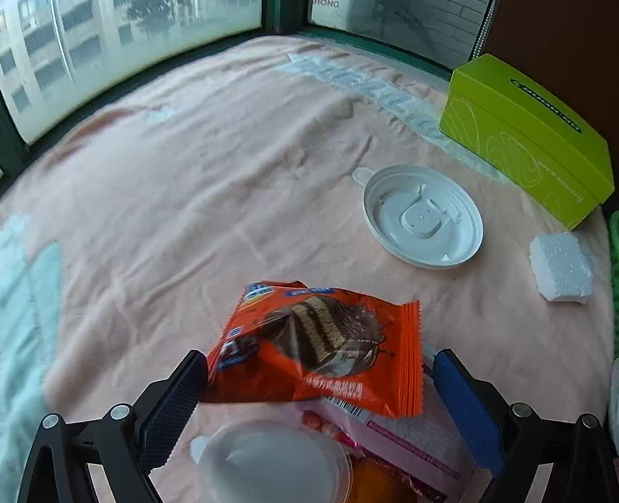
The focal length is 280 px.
**i need the depth for the orange snack wrapper located at 319,347**
About 4.1 inches.

**Which is the more faraway one, pixel 270,202 or pixel 465,328?**
Pixel 270,202.

**i need the depth for pixel 155,59**
About 15.2 inches.

**Which lies at a shorter distance from the camera: pixel 81,203 or pixel 456,125?**
Pixel 81,203.

**pixel 321,69 further than 19 inches from cam**
Nope.

**From where this photo was taken, how far away is pixel 277,178?**
About 8.9 inches.

**How far is pixel 155,59 to the orange snack wrapper located at 319,347?**
About 22.5 inches.

